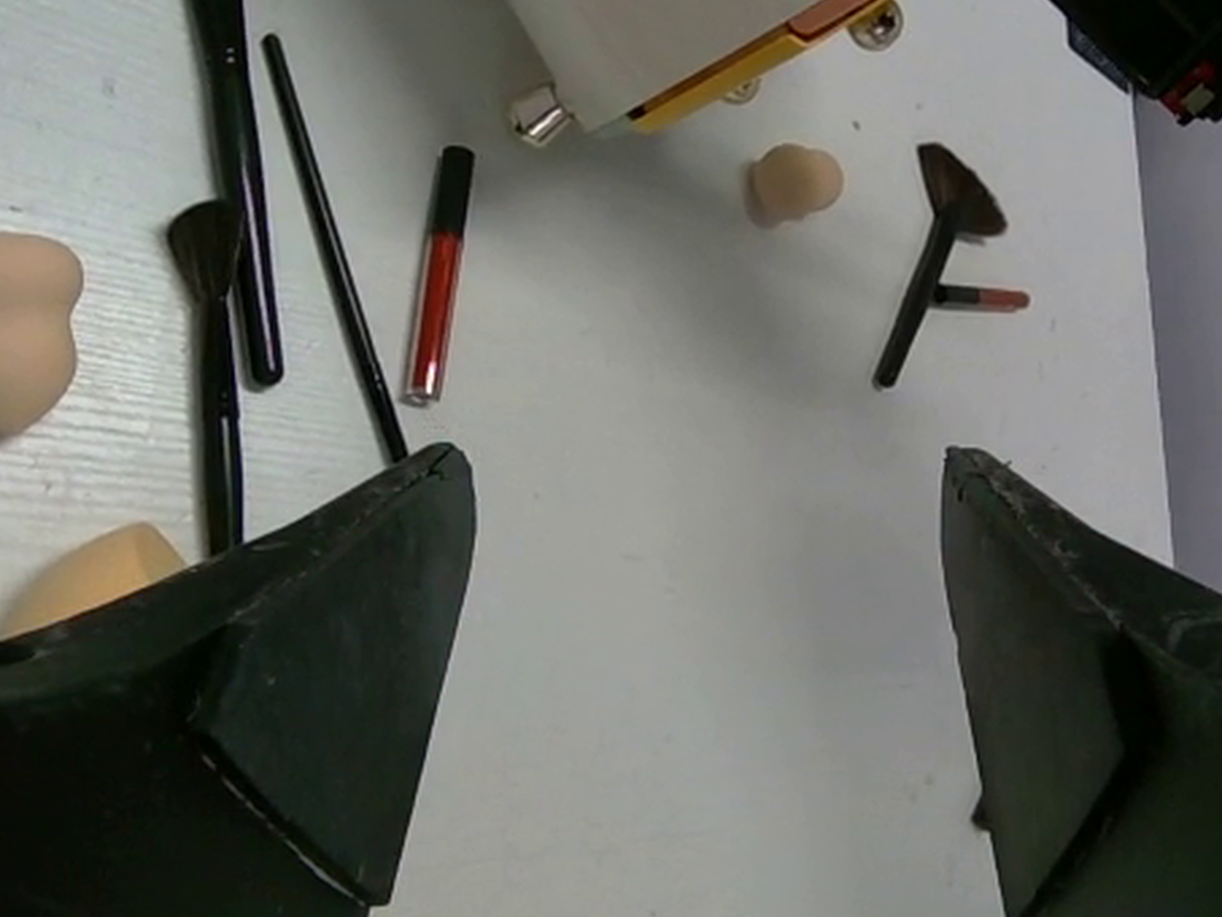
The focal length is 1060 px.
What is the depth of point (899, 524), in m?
0.599
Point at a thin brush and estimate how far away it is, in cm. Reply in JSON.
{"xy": [206, 238], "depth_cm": 34.6}
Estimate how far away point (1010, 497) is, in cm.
11.9
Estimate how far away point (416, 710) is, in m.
0.125
